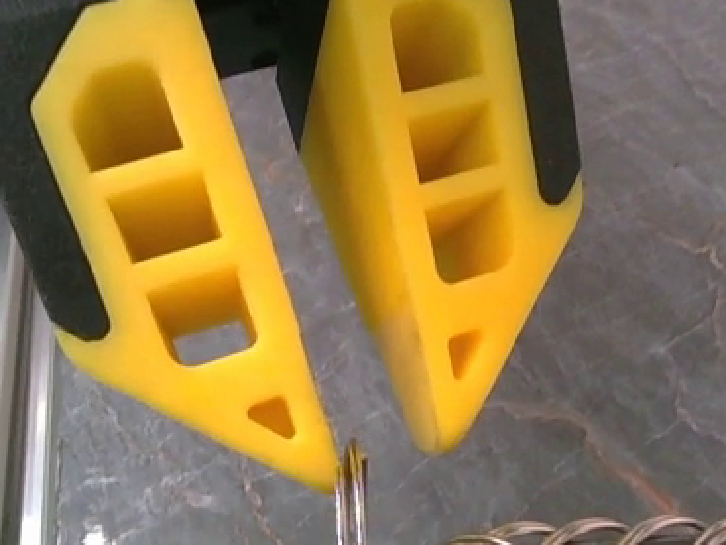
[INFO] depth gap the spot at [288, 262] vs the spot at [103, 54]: 8 inches
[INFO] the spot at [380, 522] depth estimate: 9 inches
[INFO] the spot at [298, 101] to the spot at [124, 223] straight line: 2 inches
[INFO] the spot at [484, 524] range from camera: 9 inches
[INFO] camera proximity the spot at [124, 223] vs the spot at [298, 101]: The spot at [124, 223]
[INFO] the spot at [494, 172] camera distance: 4 inches
